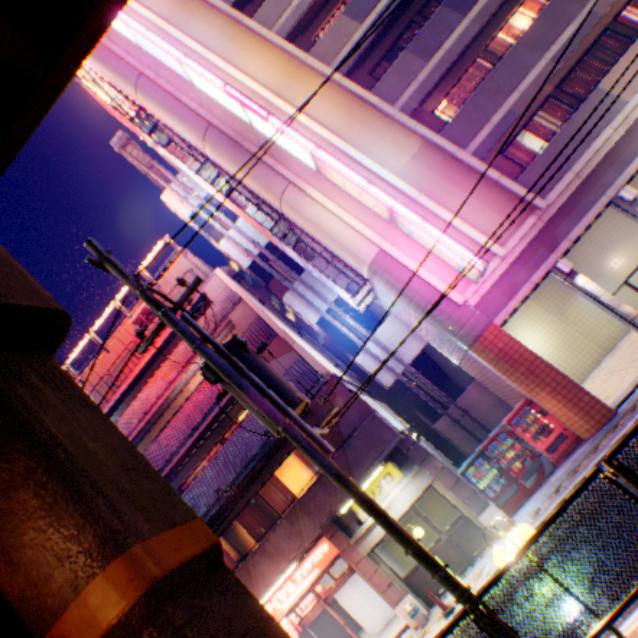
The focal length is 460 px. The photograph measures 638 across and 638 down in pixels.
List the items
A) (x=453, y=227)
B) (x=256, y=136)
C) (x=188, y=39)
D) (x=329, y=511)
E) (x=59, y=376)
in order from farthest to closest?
(x=188, y=39), (x=256, y=136), (x=453, y=227), (x=329, y=511), (x=59, y=376)

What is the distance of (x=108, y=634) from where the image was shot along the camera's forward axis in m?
3.06

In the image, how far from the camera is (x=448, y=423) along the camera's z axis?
1987 centimetres

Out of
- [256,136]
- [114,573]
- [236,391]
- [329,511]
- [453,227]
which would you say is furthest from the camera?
[256,136]

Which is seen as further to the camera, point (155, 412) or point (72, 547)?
point (155, 412)

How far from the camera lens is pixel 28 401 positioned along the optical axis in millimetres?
4041

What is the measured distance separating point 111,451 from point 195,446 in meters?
15.9

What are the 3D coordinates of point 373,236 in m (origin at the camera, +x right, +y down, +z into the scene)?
(1.86, -2.83, 16.75)

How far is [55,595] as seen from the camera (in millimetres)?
3176

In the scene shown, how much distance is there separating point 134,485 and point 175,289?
889 inches

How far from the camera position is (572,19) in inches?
670

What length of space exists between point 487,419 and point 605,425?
5.69m

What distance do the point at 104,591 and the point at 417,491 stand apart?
521 inches

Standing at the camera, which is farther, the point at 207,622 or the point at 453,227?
the point at 453,227

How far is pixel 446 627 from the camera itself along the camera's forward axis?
212 inches

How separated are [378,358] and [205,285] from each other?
9.98m

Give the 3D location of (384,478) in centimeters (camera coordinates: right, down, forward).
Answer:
(219, 541, 1523)

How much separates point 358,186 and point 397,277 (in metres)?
3.35

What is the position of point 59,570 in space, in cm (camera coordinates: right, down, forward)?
(-196, 191, 322)

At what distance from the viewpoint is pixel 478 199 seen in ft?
54.3

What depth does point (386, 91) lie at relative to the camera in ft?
59.0

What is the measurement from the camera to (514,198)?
16.3 metres

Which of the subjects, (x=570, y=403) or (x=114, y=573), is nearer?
(x=114, y=573)
